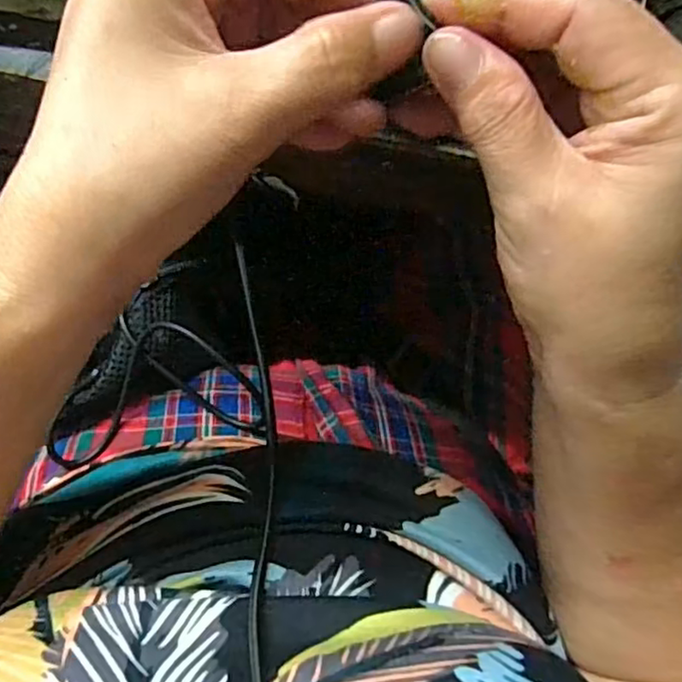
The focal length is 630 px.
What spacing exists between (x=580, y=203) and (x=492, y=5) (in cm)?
5.7

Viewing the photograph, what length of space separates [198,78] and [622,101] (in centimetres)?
10.6

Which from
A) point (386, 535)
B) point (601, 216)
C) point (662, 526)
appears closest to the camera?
point (601, 216)

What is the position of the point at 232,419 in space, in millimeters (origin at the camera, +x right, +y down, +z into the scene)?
(-56, 40, 313)

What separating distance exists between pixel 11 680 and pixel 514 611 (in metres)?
0.209

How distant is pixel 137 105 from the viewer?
144 mm

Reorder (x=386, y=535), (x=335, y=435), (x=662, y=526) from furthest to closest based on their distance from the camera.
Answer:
(x=335, y=435) > (x=386, y=535) > (x=662, y=526)

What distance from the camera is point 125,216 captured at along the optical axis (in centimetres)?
14.6

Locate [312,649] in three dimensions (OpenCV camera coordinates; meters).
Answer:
(-0.011, 0.107, 0.217)

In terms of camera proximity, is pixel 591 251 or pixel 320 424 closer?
pixel 591 251

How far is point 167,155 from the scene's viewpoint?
14.5cm

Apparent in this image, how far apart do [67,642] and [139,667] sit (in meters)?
0.026

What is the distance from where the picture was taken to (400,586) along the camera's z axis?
0.853 feet

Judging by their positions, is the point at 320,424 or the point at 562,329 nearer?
the point at 562,329

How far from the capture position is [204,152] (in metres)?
0.149

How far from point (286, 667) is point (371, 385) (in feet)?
0.591

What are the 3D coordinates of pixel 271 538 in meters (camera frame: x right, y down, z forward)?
(-0.029, 0.081, 0.253)

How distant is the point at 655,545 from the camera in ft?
0.811

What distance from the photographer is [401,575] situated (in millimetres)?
265

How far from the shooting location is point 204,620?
0.719ft

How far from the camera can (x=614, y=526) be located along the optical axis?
0.816 feet

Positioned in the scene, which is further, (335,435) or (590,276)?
(335,435)

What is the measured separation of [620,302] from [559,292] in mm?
15
